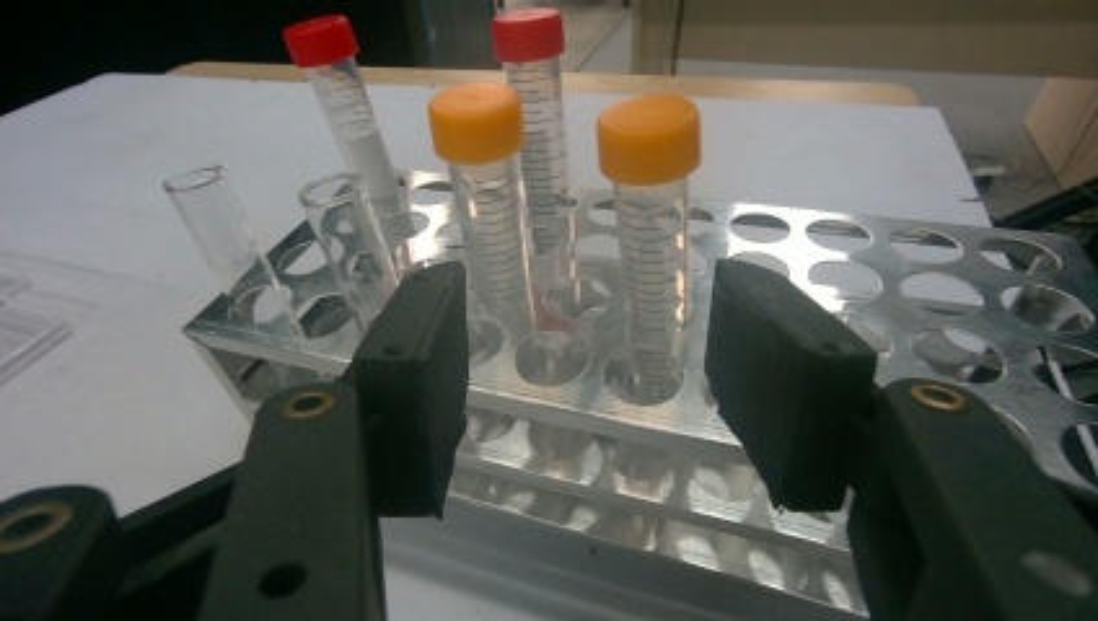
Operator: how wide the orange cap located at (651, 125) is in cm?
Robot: 2.0 cm
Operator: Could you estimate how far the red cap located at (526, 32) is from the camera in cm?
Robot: 15.9 cm
